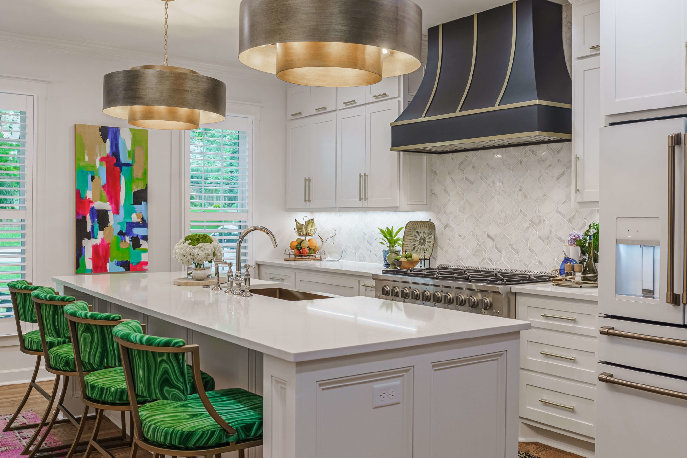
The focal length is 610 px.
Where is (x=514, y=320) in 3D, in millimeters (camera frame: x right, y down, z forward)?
(651, 350, 2319)

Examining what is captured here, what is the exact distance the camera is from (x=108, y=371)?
279 cm

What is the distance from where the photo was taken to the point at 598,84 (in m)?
3.55

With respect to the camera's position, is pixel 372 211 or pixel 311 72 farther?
pixel 372 211

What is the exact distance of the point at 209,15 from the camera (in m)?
4.45

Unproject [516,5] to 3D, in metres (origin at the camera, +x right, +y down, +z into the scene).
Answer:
(1.14, -1.47, 4.00)

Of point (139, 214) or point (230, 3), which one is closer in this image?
point (230, 3)

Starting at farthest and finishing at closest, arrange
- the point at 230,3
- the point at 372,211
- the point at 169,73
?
the point at 372,211
the point at 230,3
the point at 169,73

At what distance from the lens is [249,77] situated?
616 cm

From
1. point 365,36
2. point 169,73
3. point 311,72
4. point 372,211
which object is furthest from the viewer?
point 372,211

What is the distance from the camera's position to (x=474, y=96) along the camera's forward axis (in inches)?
162

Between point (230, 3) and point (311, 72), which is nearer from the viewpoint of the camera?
point (311, 72)

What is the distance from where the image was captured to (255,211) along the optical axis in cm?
619

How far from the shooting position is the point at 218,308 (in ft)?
8.92

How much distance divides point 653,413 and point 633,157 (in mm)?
1174

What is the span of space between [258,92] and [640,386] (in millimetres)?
4611

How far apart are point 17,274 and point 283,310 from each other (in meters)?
3.46

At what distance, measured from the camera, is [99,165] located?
5386mm

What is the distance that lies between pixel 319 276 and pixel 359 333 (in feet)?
10.5

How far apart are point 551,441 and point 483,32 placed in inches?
106

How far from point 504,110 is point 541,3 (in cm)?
77

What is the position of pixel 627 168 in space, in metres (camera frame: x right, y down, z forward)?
(1.33, -0.28, 2.83)

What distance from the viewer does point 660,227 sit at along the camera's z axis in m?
2.69
